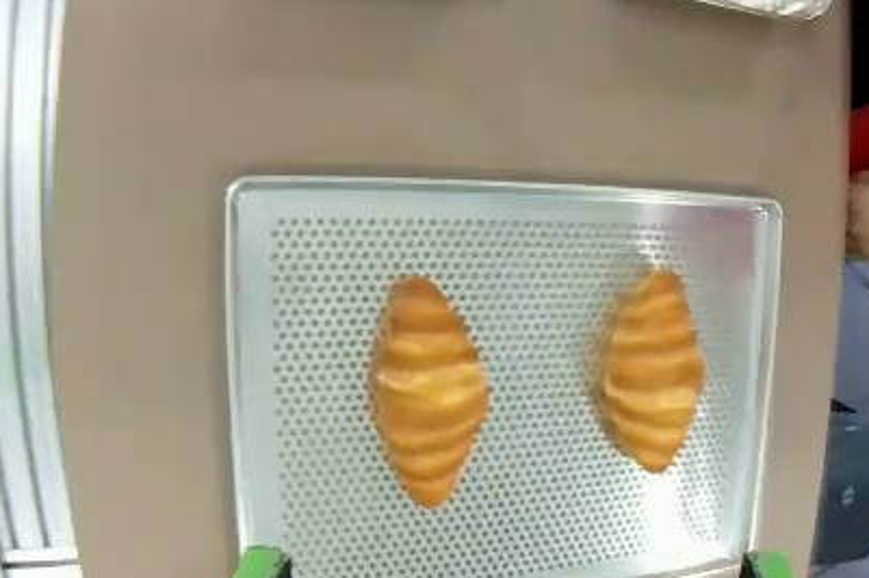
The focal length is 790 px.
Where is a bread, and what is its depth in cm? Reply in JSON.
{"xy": [432, 392], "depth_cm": 46.6}
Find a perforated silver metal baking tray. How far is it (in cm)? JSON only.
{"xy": [551, 520], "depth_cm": 56.5}
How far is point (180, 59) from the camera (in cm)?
42.5
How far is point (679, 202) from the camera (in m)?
0.56
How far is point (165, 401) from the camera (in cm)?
45.4
